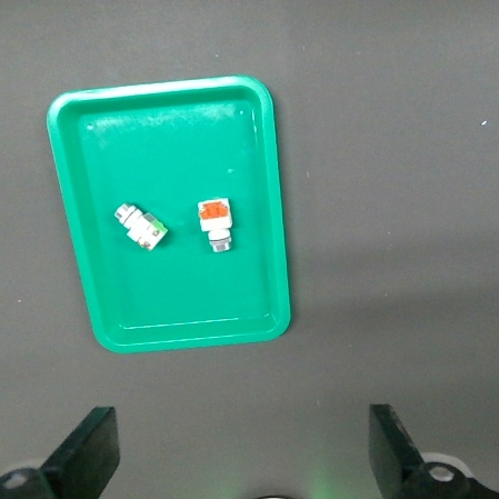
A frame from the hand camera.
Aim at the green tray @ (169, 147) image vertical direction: up
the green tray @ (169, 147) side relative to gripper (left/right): left
